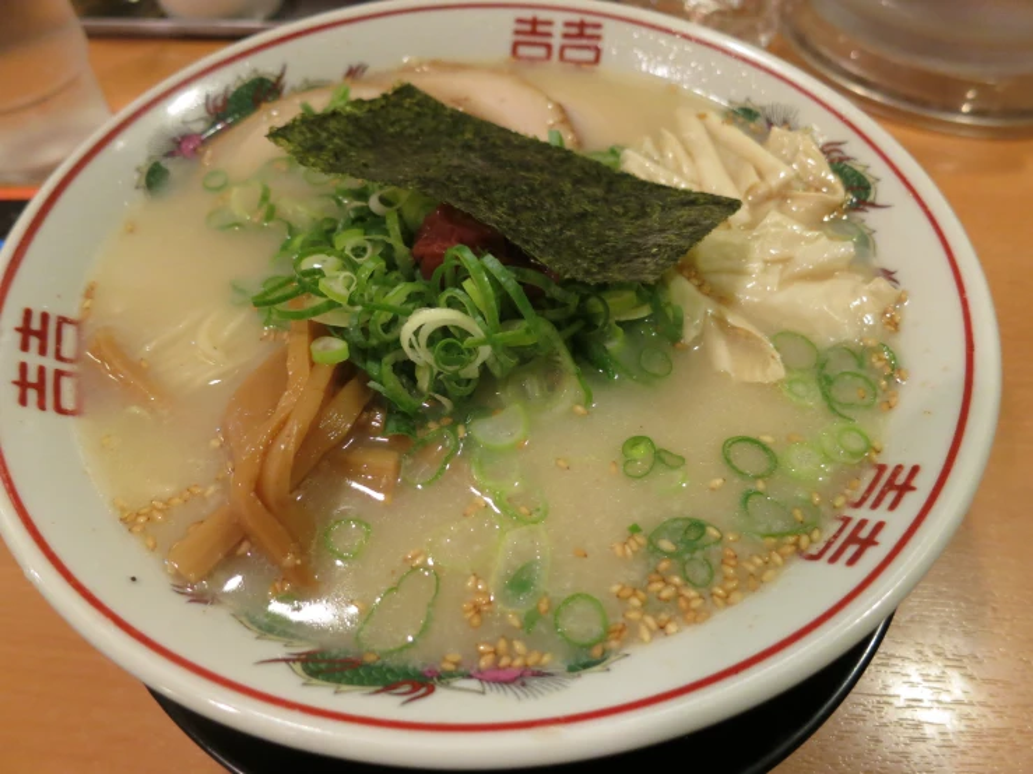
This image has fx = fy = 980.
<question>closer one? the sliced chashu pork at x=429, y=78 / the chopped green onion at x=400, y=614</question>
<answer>The chopped green onion.</answer>
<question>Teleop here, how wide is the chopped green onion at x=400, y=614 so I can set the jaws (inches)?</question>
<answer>0.4 in.</answer>
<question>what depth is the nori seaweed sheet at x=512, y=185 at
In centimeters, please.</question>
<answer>20.4 cm.</answer>
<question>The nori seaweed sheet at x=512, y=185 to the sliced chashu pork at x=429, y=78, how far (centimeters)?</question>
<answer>8.2 cm.</answer>
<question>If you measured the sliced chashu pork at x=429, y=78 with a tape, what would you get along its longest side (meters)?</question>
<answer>0.092 m.</answer>
